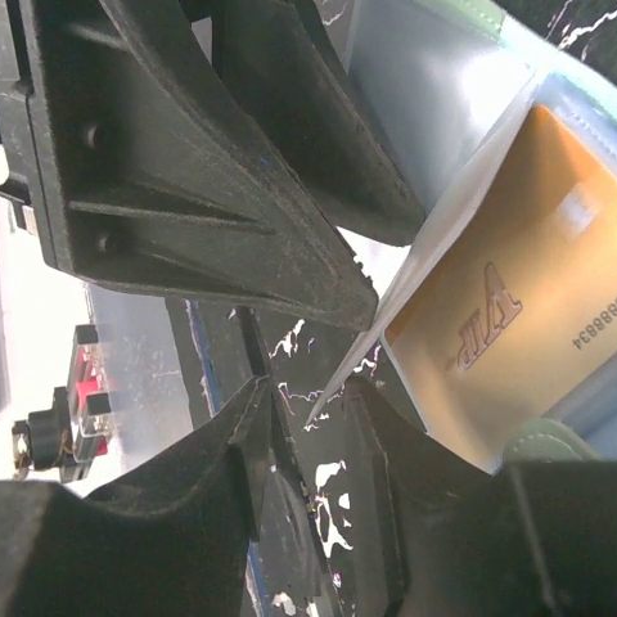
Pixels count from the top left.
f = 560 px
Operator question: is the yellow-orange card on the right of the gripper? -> Yes.
